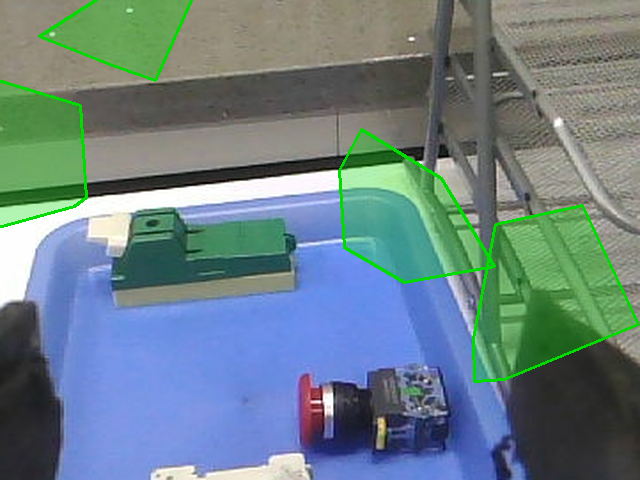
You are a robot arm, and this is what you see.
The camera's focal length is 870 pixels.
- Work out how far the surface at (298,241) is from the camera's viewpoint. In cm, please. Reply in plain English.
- The estimated depth of the surface at (298,241) from the camera is 61.0 centimetres.
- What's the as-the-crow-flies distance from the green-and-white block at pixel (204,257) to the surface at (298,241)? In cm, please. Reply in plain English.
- The estimated distance from the surface at (298,241) to the green-and-white block at pixel (204,257) is 8.2 centimetres.
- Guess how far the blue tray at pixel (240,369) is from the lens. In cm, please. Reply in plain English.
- Measured from the camera, the blue tray at pixel (240,369) is 51.8 centimetres away.
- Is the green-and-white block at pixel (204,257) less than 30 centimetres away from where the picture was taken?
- no
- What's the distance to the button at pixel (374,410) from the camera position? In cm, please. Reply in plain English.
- The distance from the camera to the button at pixel (374,410) is 45.2 centimetres.
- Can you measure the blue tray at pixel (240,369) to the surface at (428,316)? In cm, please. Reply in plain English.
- The distance separating the blue tray at pixel (240,369) and the surface at (428,316) is roughly 11.5 centimetres.
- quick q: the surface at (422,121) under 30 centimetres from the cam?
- no
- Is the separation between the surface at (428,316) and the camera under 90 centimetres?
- yes
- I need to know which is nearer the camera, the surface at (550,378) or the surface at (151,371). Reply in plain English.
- Comparing how far the surface at (550,378) and the surface at (151,371) are from the camera, the nearer is the surface at (550,378).
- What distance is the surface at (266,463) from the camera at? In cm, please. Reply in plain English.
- The surface at (266,463) lies at roughly 46.4 centimetres from the camera.
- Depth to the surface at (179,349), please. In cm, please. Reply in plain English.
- The camera is separated from the surface at (179,349) by 53.3 centimetres.
